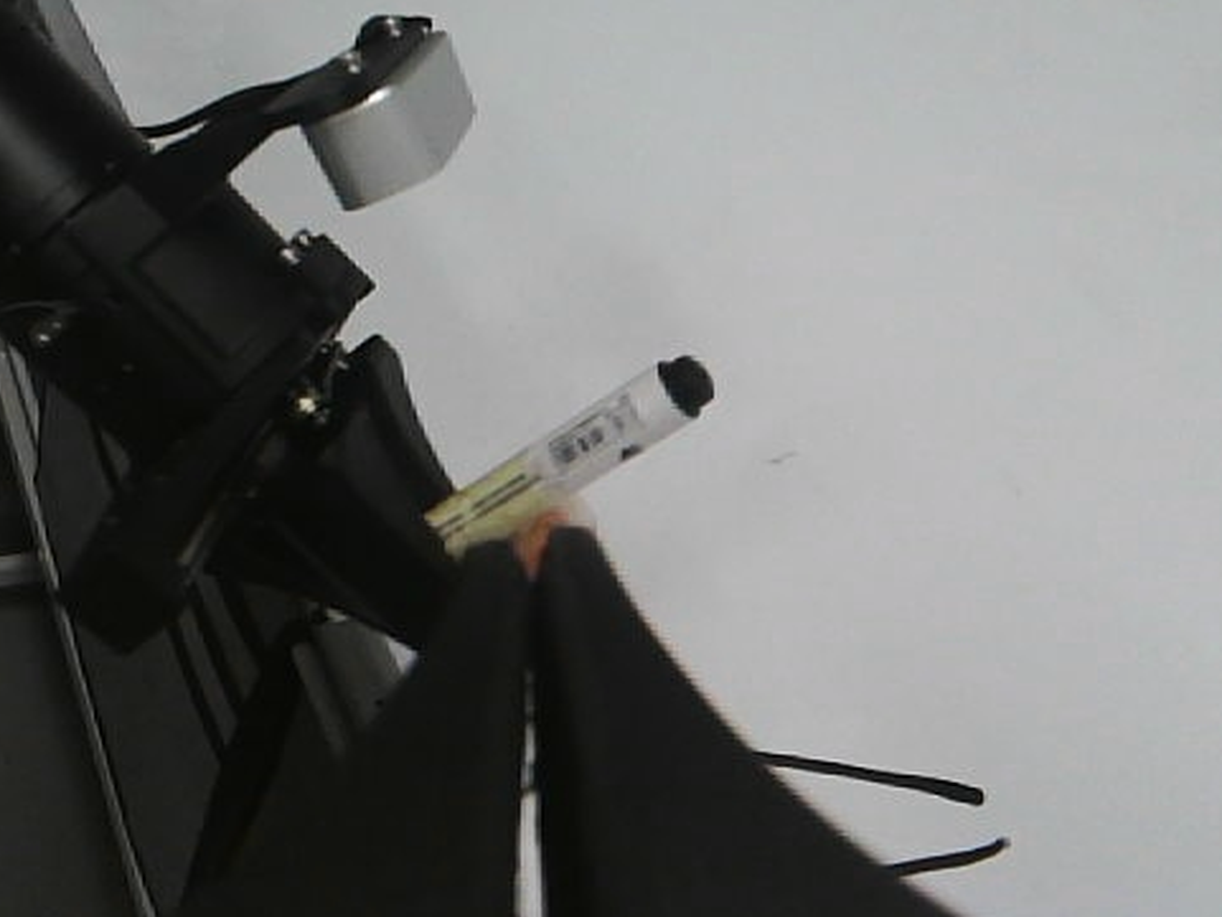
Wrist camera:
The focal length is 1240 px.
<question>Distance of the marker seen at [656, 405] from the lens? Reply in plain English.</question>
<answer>The depth of the marker seen at [656, 405] is 298 millimeters.</answer>
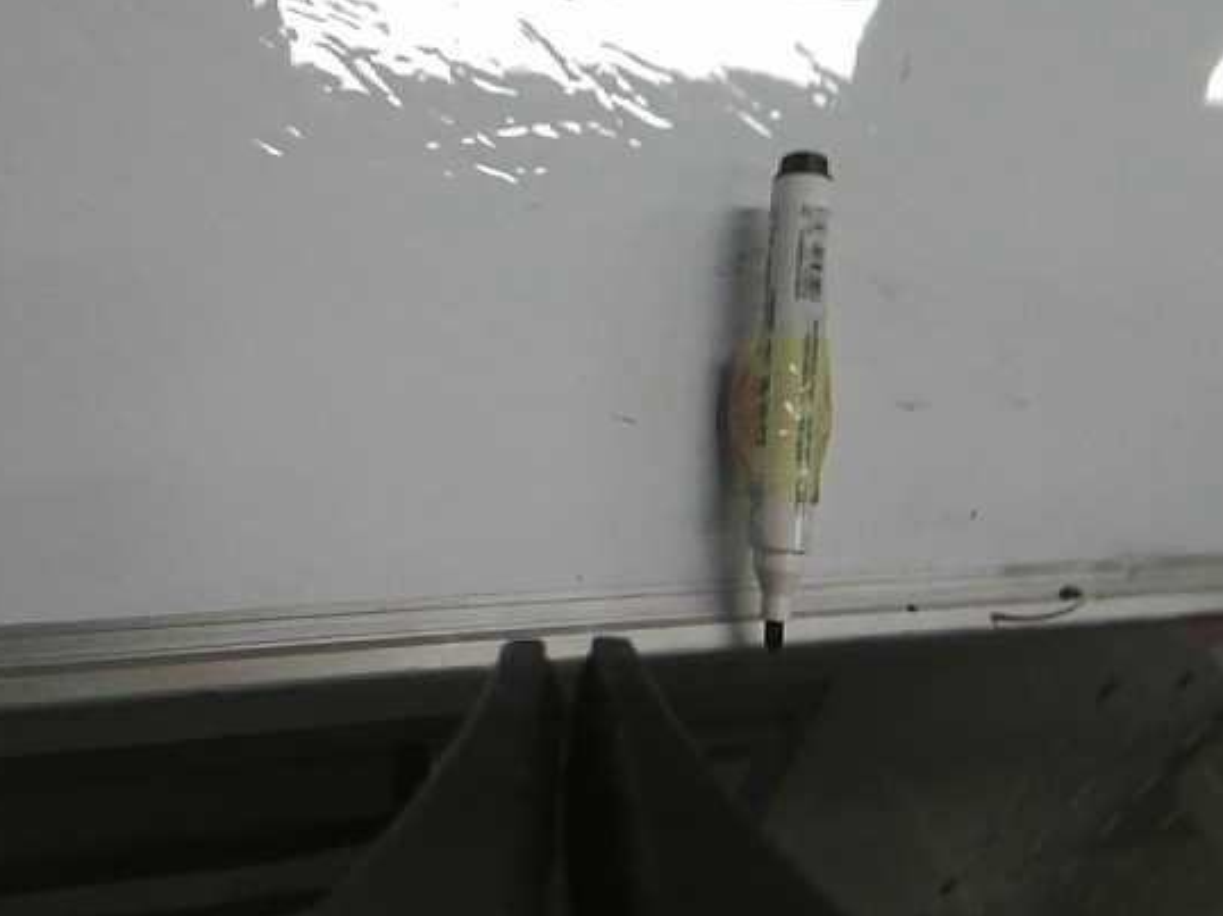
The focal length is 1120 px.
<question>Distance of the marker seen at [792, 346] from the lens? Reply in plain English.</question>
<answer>The depth of the marker seen at [792, 346] is 291 millimeters.</answer>
